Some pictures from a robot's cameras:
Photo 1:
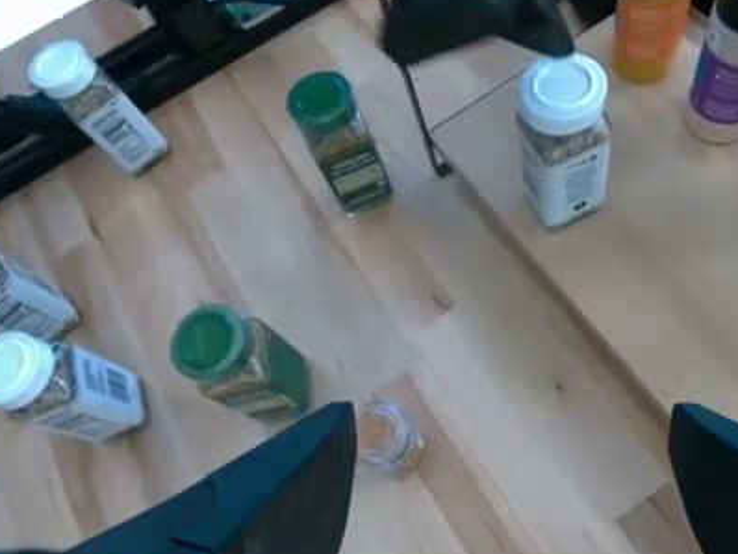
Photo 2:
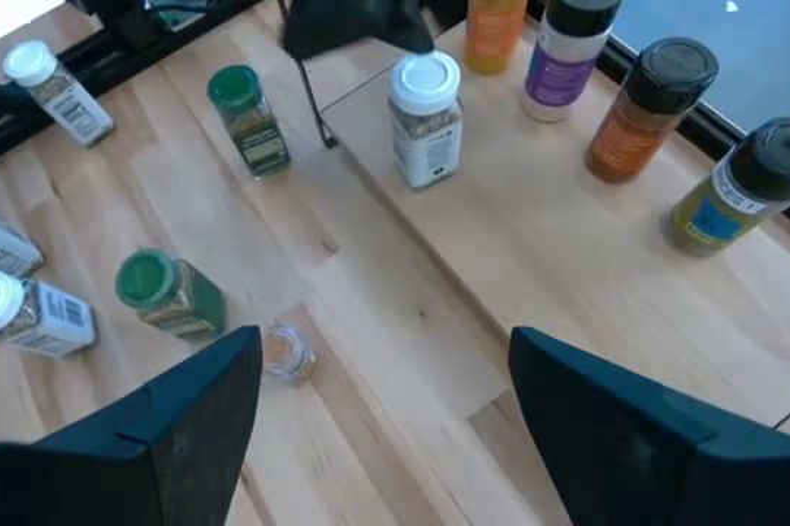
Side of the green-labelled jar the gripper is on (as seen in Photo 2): right
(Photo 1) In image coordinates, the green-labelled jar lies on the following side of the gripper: left.
